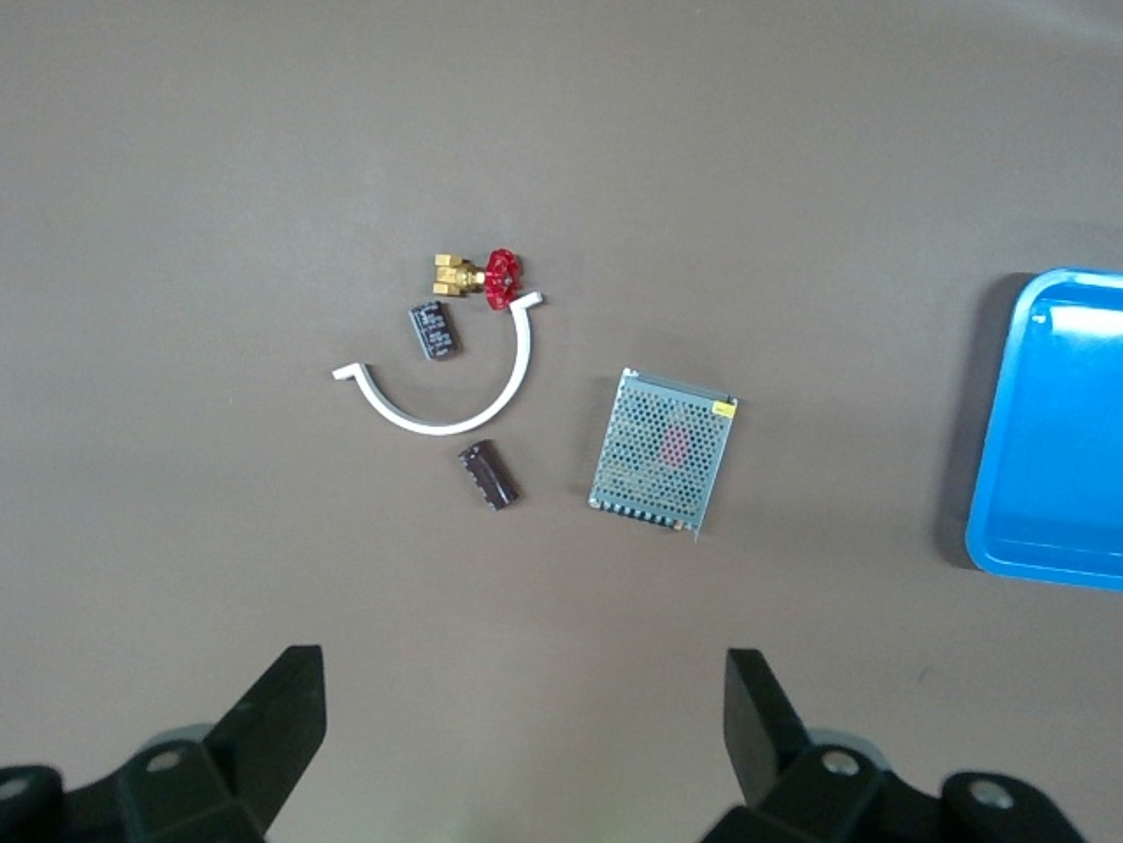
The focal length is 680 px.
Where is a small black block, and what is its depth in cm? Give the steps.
Location: (434, 329)
Endpoints: (424, 304), (445, 356)
Size in the image = √((445 − 424)² + (356 − 304)²) = 56 px
Real size ≈ 4.8 cm
Distance from the camera = focal length × real size / size in the image = 680 × 4.8 / 56 = 58.3 cm
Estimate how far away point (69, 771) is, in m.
0.714
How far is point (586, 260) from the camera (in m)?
0.600
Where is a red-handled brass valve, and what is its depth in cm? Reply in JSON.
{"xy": [483, 273], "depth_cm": 58.6}
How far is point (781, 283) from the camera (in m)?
0.592
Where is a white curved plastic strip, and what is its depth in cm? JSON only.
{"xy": [446, 431], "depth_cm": 60.9}
